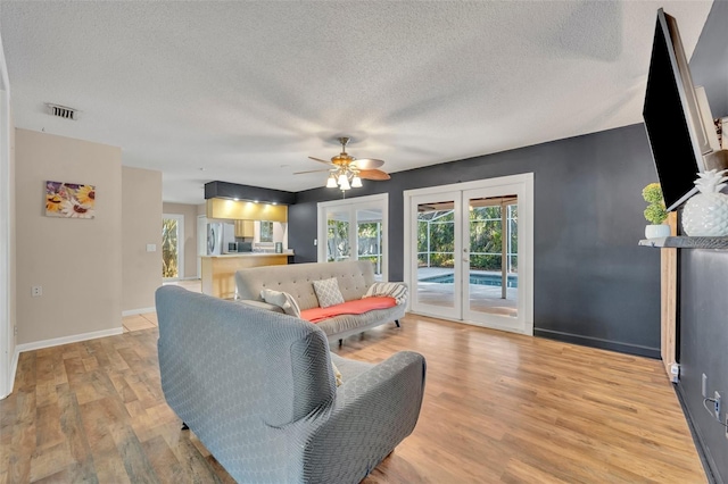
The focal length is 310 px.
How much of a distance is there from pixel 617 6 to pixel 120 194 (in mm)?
5108

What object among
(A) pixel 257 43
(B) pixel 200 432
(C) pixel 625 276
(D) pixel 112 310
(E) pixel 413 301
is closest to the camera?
(B) pixel 200 432

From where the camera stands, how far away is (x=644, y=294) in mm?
3240

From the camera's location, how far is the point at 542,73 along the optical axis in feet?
7.56

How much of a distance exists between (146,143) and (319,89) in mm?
2671

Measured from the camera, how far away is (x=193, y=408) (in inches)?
67.1

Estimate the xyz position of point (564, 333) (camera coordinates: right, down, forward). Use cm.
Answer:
(239, 109, 373)

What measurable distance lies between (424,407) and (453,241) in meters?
2.96

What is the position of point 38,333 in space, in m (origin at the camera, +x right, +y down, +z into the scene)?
(-3.59, 1.01, 3.46)

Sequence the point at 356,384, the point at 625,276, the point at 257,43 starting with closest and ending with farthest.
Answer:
the point at 356,384
the point at 257,43
the point at 625,276

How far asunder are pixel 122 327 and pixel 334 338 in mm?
3022

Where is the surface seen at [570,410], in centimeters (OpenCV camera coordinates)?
(145, 118, 220)

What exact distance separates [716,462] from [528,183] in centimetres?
311

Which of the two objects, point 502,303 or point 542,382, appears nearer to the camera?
point 542,382

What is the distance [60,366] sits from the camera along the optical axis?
2.96m

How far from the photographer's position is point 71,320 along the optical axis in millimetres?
3680

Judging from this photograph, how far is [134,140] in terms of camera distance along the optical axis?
12.2ft

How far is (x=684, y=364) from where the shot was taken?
234 cm

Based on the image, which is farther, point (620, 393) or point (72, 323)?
point (72, 323)

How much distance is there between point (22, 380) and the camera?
8.69ft

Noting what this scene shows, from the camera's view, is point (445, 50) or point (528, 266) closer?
point (445, 50)

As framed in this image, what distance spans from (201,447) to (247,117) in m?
2.72

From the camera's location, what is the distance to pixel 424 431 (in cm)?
197
